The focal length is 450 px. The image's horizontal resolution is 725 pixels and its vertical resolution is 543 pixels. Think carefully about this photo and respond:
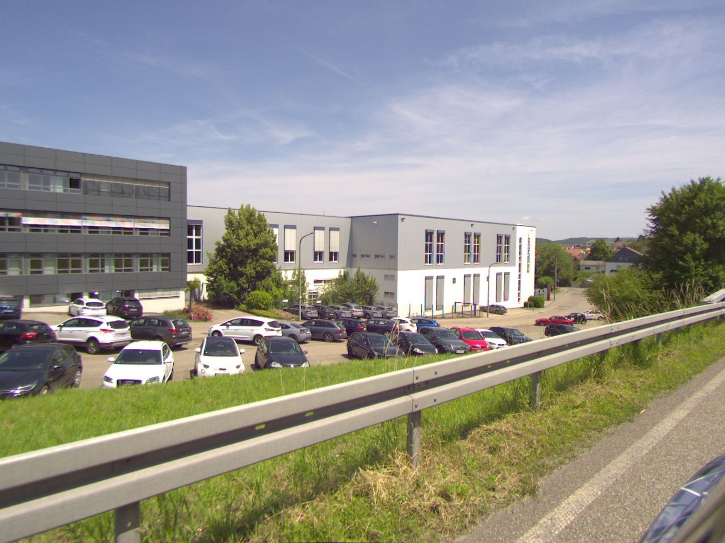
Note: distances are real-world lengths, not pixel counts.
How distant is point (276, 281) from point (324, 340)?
21.3 metres

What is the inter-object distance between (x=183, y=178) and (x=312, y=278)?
2806 cm

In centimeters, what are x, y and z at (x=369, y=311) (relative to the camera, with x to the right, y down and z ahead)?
(71, 457, 5431)

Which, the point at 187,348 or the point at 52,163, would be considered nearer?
the point at 187,348

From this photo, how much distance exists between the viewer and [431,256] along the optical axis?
71.5 meters

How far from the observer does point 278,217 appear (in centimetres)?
6193

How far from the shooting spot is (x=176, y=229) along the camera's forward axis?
1661 inches

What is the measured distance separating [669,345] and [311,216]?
2345 inches

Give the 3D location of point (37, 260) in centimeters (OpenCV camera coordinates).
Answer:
(-3174, -101, 4193)

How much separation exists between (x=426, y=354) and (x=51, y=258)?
3117 centimetres

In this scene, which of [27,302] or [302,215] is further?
[302,215]

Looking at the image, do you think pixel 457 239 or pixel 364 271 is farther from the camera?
pixel 457 239

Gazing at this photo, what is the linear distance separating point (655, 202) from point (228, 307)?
43.9 metres

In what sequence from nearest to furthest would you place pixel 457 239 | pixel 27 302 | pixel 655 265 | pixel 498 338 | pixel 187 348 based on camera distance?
pixel 187 348, pixel 498 338, pixel 27 302, pixel 655 265, pixel 457 239

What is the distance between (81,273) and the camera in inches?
1441

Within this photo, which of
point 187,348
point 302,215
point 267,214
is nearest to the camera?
point 187,348

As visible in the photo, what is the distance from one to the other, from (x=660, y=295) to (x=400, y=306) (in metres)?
33.2

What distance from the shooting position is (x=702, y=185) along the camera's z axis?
1604 inches

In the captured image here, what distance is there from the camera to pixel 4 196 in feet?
107

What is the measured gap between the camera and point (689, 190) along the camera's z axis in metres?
40.6

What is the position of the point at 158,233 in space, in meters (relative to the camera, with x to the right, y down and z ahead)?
(-19.20, -3.47, 41.09)

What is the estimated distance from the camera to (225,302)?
50521mm

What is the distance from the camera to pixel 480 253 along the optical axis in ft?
267
